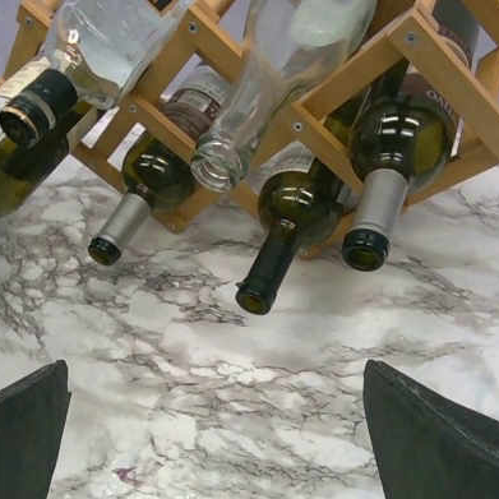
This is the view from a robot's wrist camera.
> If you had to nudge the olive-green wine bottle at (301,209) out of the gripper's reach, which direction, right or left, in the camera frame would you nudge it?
Right
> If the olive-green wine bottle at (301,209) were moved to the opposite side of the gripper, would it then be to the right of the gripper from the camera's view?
No
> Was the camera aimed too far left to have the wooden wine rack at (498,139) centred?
Yes
